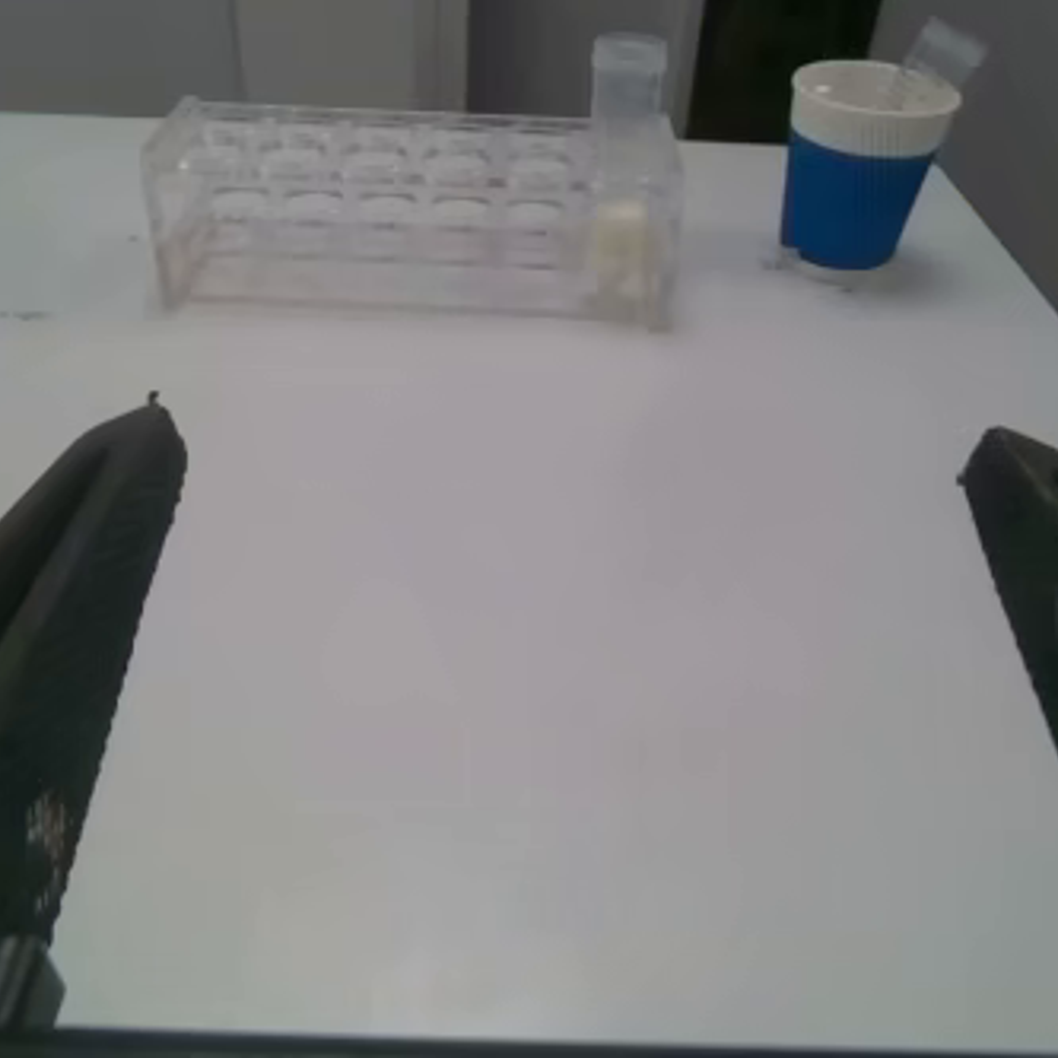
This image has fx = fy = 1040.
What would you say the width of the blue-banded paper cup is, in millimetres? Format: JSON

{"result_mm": 63}

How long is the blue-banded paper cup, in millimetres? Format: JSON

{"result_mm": 100}

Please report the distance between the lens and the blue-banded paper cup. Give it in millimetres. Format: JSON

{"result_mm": 462}

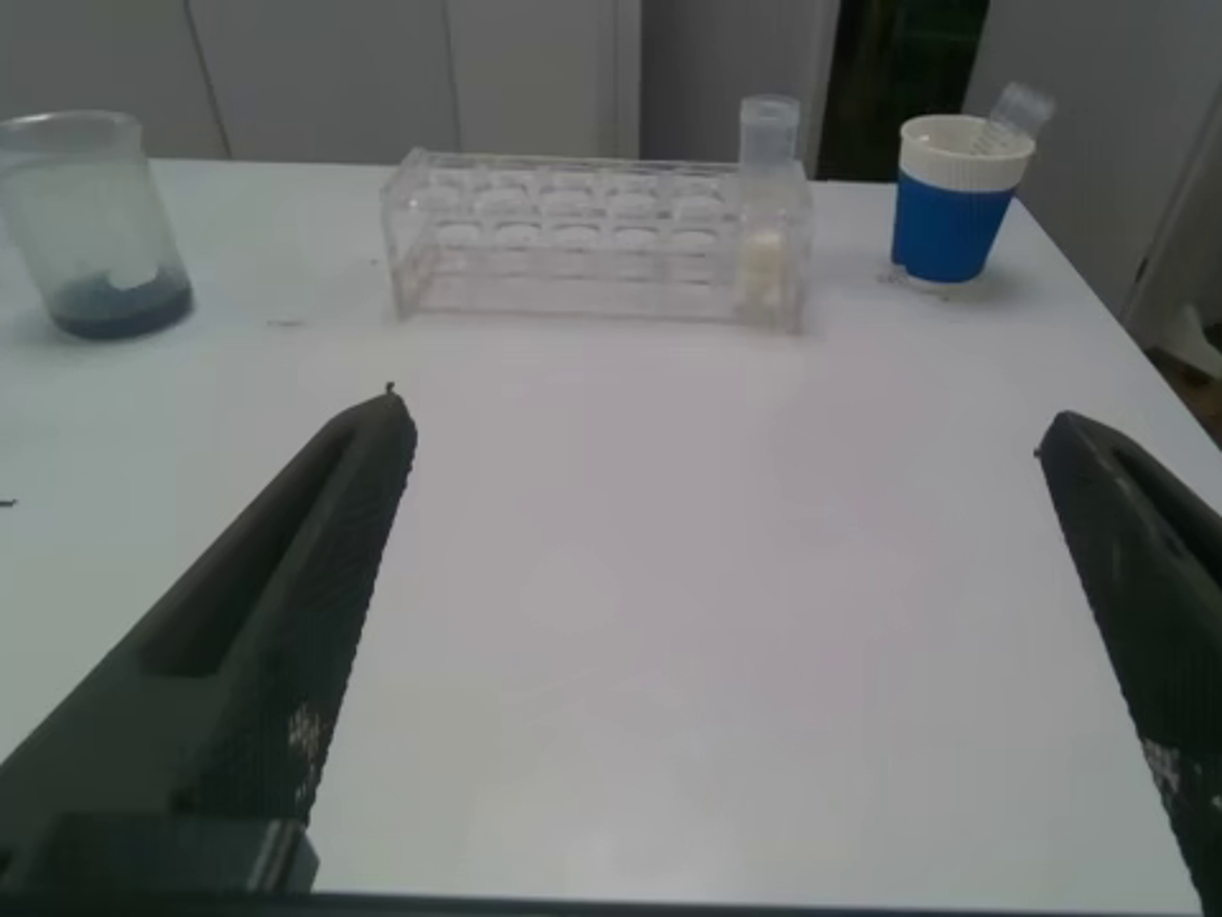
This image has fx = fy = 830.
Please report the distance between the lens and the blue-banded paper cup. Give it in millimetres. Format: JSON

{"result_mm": 473}

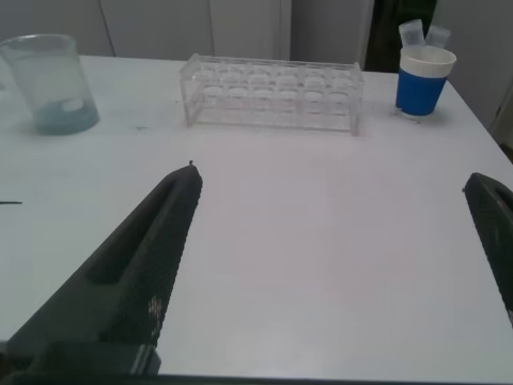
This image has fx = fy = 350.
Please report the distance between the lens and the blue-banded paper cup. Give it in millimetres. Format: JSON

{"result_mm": 462}

